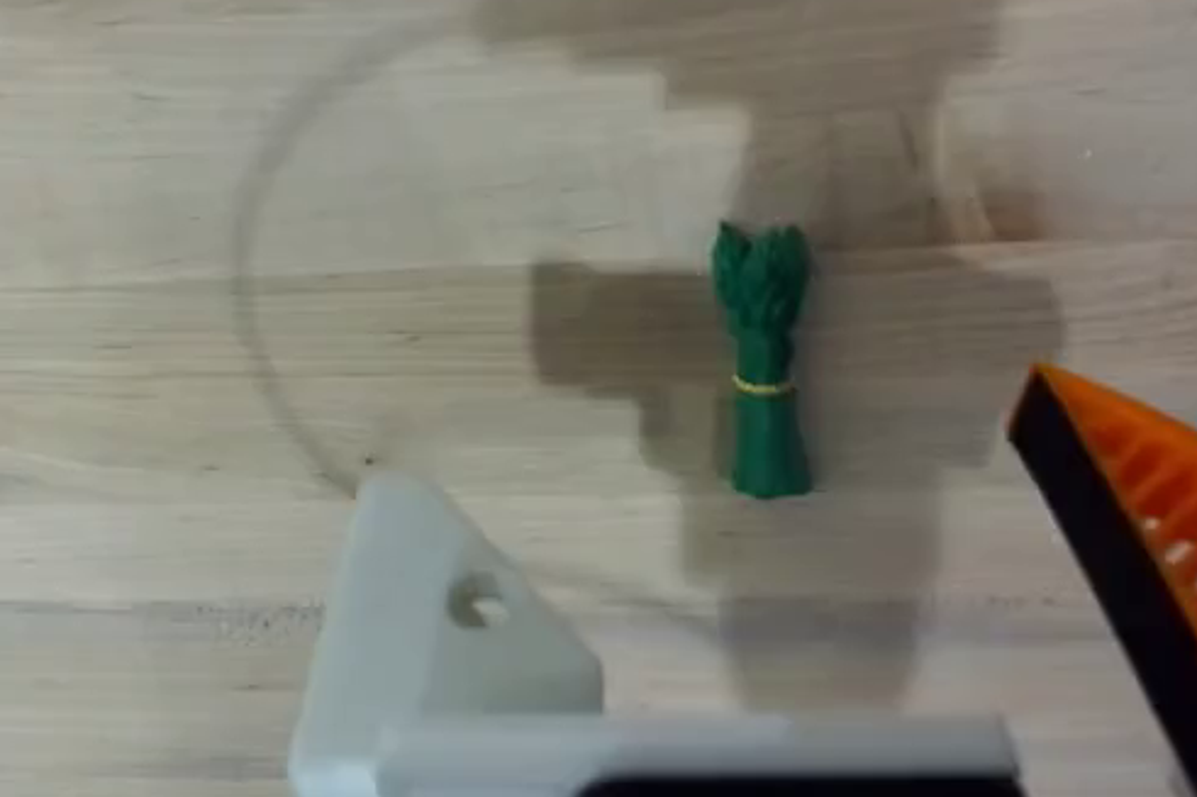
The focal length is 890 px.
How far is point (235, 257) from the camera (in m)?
0.343
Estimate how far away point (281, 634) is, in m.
0.362
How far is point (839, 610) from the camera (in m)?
0.337
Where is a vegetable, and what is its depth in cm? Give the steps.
Pixel: (764, 359)
Edges: (760, 229), (763, 498)
Size in the image = √((763 − 760)² + (498 − 229)²) = 269 px
Physical size ≈ 9.3 cm
Distance from the camera = focal length × physical size / size in the image = 890 × 9.3 / 269 = 30.8 cm
